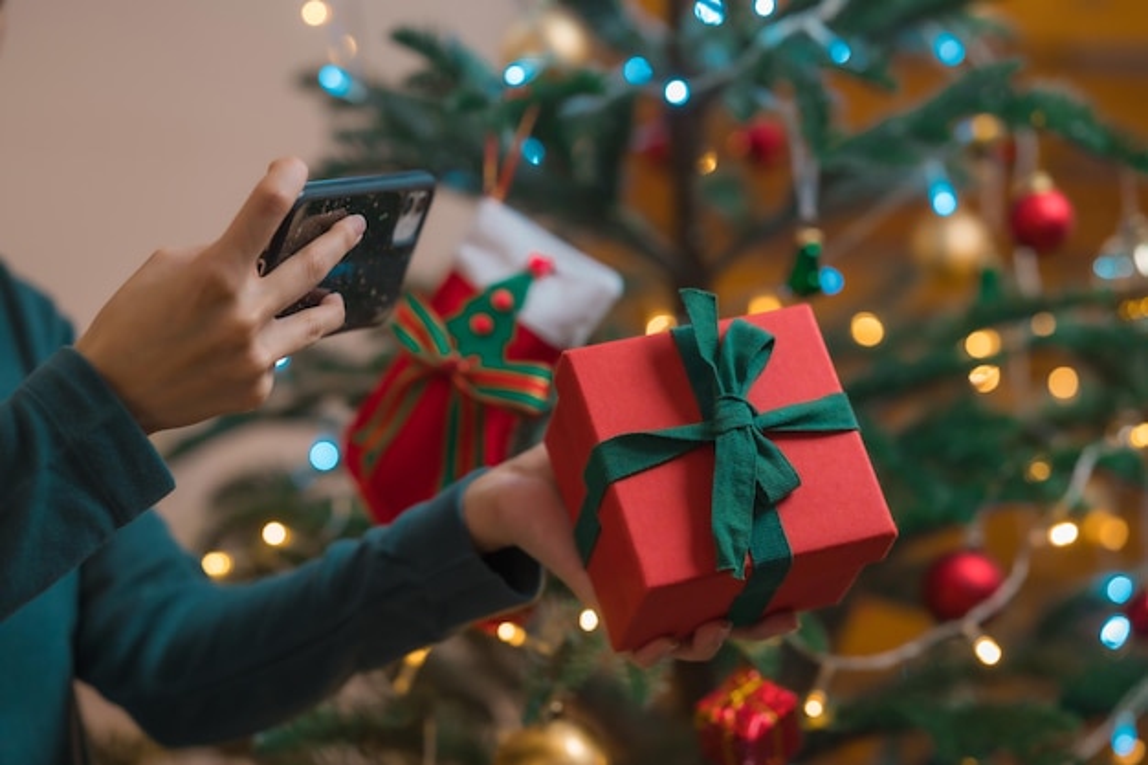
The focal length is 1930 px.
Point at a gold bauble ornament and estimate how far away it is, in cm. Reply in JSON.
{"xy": [952, 244], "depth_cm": 156.4}
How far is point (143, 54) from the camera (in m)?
1.758
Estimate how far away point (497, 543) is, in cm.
105.9
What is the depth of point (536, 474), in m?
1.047
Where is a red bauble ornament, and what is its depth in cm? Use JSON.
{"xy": [960, 584], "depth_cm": 133.6}
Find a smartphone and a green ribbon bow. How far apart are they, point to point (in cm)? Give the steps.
Smartphone: at (373, 250), depth ~ 100.8 cm
Green ribbon bow: at (732, 459), depth ~ 95.0 cm
Offset across the image ~ 21.2 cm
Depth offset = 100.8 - 95.0 = 5.8 cm
Distance = sqrt(offset across the image**2 + depth offset**2) = sqrt(21.2**2 + 5.8**2) = 22.0 cm
